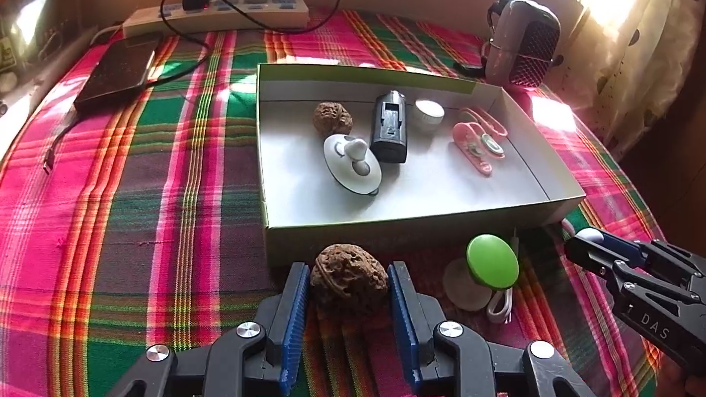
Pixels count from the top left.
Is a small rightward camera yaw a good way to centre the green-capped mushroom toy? Yes
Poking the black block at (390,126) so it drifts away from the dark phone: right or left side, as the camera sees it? Left
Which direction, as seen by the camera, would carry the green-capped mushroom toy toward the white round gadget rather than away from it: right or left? Left
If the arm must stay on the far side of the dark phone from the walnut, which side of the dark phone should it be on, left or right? Left
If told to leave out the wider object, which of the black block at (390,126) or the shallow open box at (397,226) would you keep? The black block
